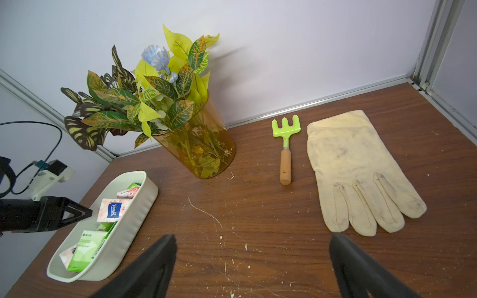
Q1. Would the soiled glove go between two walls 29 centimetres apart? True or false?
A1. True

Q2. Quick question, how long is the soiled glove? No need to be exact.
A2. 24 centimetres

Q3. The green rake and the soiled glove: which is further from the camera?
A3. The green rake

